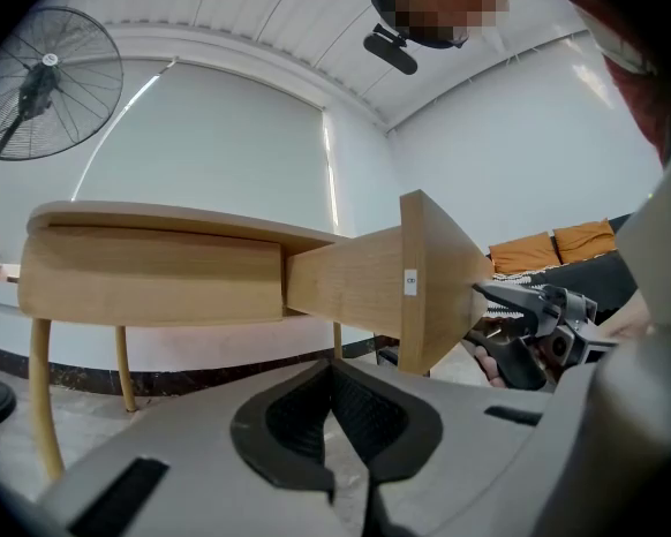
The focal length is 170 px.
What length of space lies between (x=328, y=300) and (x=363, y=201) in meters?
1.343

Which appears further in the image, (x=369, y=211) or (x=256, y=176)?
(x=369, y=211)

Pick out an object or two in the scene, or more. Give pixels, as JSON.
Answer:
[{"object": "standing fan", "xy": [36, 87]}]

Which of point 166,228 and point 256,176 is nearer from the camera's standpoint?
point 166,228

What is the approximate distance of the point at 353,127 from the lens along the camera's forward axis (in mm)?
1608

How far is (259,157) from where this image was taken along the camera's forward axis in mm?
1048

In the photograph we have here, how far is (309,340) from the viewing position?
814mm

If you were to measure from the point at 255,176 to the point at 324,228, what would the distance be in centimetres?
60.2

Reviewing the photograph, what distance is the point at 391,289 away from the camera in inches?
4.73

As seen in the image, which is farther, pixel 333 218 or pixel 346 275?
pixel 333 218

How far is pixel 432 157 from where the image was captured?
174.3 centimetres

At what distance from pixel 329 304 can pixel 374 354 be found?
1.000 meters

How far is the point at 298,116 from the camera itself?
4.547ft

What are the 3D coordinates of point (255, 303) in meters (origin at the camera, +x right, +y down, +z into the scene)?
(-0.105, 0.046, 0.213)

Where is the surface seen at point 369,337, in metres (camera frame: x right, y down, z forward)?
(0.222, 0.440, 1.070)

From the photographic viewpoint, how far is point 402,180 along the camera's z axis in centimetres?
202.1

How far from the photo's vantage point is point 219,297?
18.7 cm

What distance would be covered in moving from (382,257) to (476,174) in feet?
6.953
